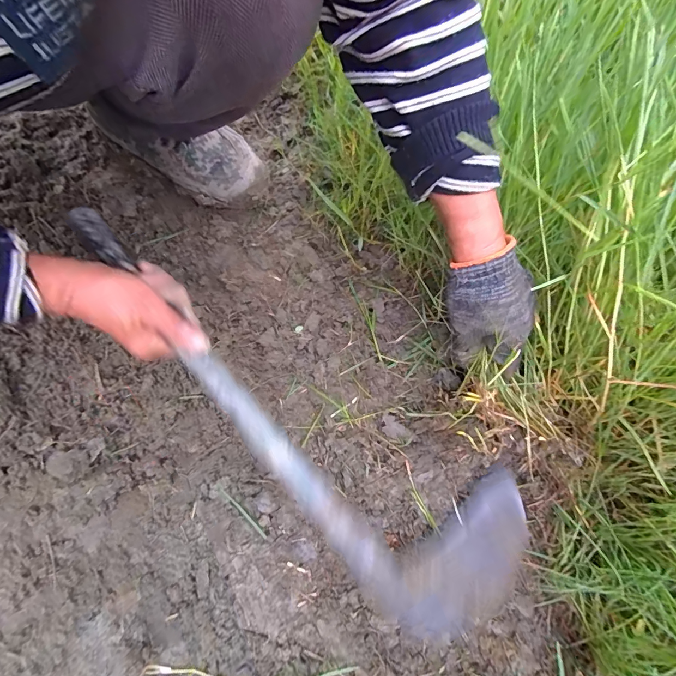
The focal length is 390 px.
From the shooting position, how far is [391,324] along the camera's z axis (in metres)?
0.46

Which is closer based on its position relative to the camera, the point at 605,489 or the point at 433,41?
the point at 433,41

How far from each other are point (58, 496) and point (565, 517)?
1.618 feet

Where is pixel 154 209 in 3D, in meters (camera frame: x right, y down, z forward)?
(-0.239, -0.168, 0.502)

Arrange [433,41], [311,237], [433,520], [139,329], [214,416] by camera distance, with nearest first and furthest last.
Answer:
[433,41], [139,329], [433,520], [214,416], [311,237]

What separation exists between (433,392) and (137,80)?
1.148ft

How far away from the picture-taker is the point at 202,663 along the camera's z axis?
0.33 m

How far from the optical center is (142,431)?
43.6cm

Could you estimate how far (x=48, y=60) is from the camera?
0.17 m

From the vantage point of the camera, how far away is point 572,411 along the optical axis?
0.34 metres

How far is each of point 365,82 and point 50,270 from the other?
272 mm

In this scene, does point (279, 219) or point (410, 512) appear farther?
point (279, 219)

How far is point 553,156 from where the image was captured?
327 millimetres

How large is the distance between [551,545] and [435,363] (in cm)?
19.6

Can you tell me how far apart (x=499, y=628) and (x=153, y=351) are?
14.99 inches

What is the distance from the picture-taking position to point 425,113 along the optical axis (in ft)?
0.88

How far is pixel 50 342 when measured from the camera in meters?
0.47

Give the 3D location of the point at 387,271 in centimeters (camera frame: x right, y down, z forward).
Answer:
(6.1, -8.1, 47.0)

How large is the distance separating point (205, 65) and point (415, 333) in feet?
1.04

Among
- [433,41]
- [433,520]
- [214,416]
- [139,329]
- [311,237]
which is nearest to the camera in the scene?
[433,41]

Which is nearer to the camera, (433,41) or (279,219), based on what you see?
(433,41)

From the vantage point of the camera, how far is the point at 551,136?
323 mm

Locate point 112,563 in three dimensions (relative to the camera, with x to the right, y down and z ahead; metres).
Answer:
(-0.206, 0.206, 0.352)
